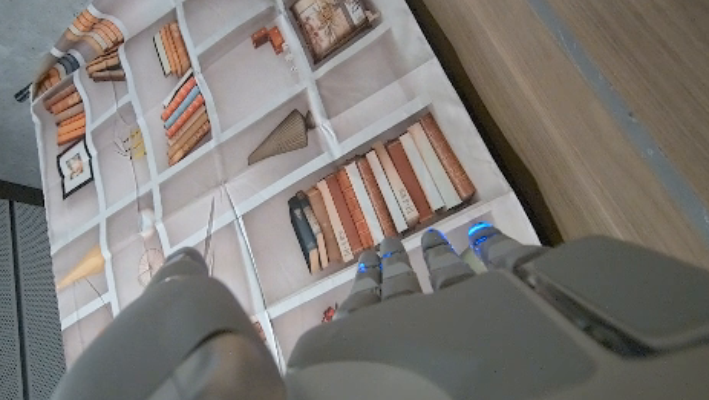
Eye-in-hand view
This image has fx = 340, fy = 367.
which is deeper the spot at <640, 45> or the spot at <22, 42> -> the spot at <22, 42>
Is the spot at <651, 3> more in the foreground than the spot at <643, 229>? -> yep
Is it the spot at <527, 144> or the spot at <668, 71> that's closer to the camera? -> the spot at <668, 71>
Tell me how far into the scene the spot at <622, 63> sits, measured from the camera. -> 25.3 centimeters
Can you measure the spot at <622, 63> to the spot at <668, 71>? -> 3.3 centimeters
